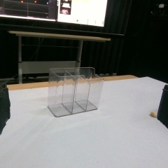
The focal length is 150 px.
<question>Does the organiser at x=75, y=92 have a width larger than 10 cm? (Y/N)</question>
<answer>Y.</answer>
